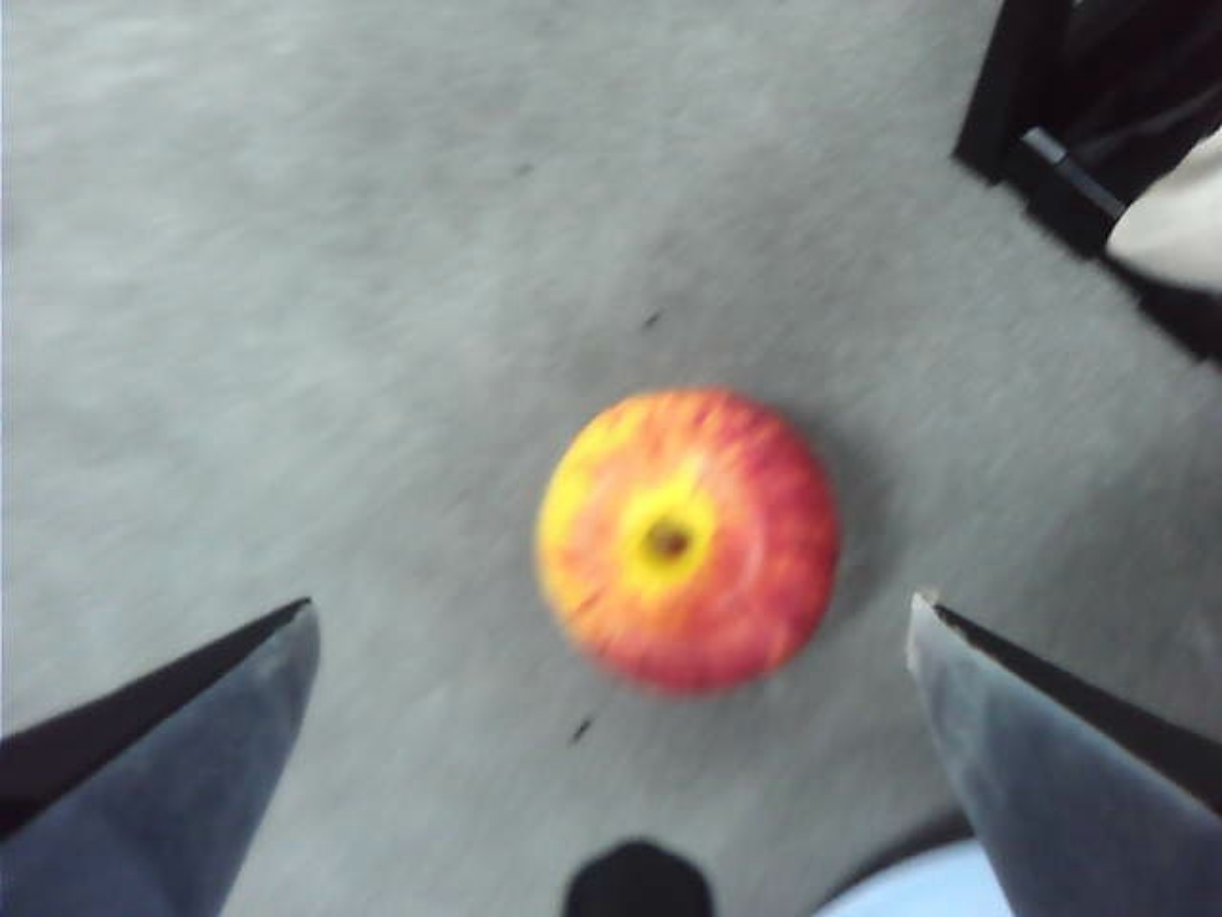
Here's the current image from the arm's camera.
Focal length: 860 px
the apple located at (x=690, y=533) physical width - 7.0 cm
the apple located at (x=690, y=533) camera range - 18.8 cm
